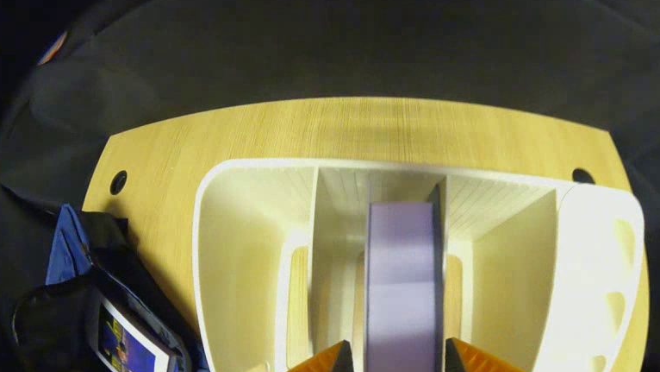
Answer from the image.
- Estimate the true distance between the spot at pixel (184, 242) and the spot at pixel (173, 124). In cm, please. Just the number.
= 26.2
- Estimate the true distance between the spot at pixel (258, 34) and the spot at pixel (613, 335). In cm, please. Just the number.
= 48.0
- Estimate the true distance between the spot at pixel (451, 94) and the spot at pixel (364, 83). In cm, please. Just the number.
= 12.8
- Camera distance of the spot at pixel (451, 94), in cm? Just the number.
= 35.9
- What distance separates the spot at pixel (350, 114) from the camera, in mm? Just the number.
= 397
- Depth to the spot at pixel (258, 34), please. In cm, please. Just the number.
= 26.7
